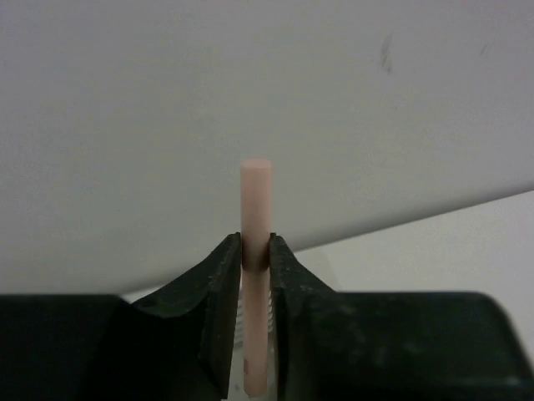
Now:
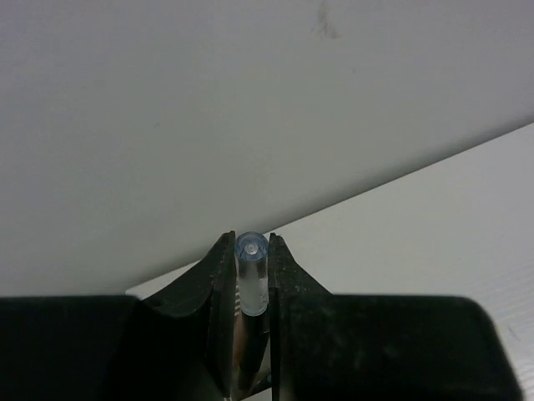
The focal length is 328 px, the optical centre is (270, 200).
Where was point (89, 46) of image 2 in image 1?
[159, 24]
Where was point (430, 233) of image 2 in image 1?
[436, 282]
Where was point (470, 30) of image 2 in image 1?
[501, 94]
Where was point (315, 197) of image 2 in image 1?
[325, 229]
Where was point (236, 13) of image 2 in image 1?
[310, 27]
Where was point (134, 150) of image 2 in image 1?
[165, 144]
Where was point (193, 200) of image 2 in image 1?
[207, 211]
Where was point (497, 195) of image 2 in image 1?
[500, 254]
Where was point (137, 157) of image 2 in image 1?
[166, 152]
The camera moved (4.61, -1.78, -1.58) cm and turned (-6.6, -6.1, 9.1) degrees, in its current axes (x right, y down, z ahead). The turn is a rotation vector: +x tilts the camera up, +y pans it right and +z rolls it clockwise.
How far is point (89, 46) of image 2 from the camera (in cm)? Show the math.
Same point in image 1: (159, 24)
Lens distortion: small
Without the rotation = (159, 24) rotated by (6.6, 6.1, -9.1) degrees = (161, -2)
Parallax in x = 161 - 89 = 72 px
Pixels from centre = 161 - 270 = -109 px
Depth = (focal length × move right - pixels from centre × move ahead) / parallax = (328 × 4.61 - (-109) × (-1.58)) / 72 = (1512.08 - 172.22) / 72 = 1339.86 / 72 = 18.6 cm
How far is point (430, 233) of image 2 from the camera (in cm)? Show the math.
Same point in image 1: (436, 282)
Lens distortion: small
Without the rotation = (436, 282) rotated by (6.6, 6.1, -9.1) degrees = (488, 216)
Parallax in x = 488 - 430 = 58 px
Pixels from centre = 488 - 270 = 218 px
Depth = (focal length × move right - pixels from centre × move ahead) / parallax = (328 × 4.61 - 218 × (-1.58)) / 58 = (1512.08 - (-344.44)) / 58 = 1856.52 / 58 = 32.0 cm
